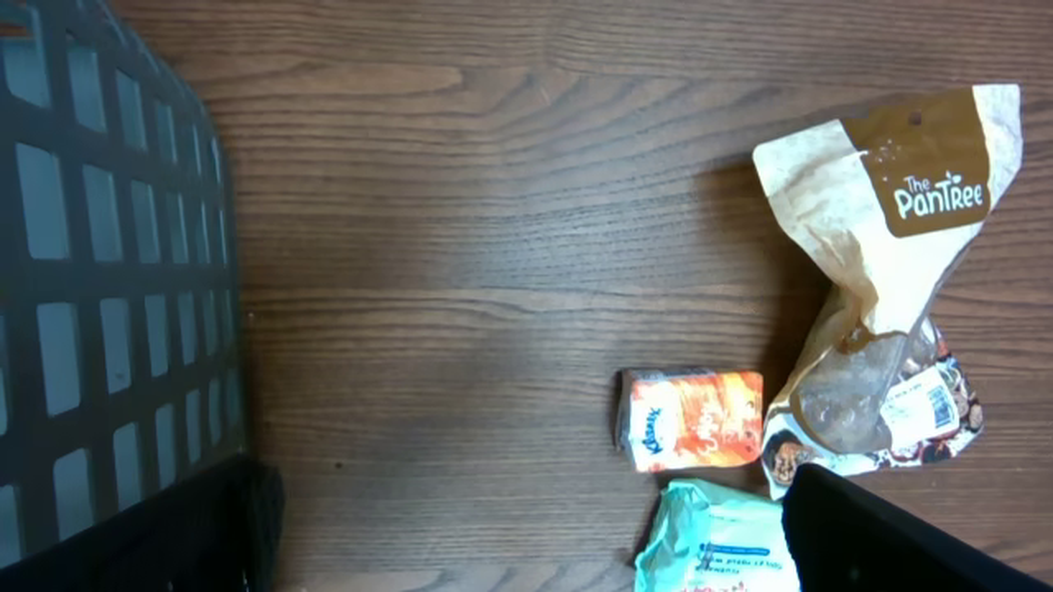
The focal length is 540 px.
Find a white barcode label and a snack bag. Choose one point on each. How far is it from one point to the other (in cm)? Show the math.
White barcode label: pixel (918, 411), depth ~ 30.3 cm
Snack bag: pixel (688, 410), depth ~ 29.0 cm
Gap in the image plane ~ 13.7 cm
Depth gap = 30.3 - 29.0 = 1.3 cm
Distance = sqrt(gap in the image plane**2 + depth gap**2) = sqrt(13.7**2 + 1.3**2) = 13.8 cm
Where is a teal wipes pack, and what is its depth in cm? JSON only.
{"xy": [714, 551], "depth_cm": 29.4}
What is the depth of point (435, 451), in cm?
30.3
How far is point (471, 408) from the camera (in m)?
0.304
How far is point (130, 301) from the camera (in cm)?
15.9
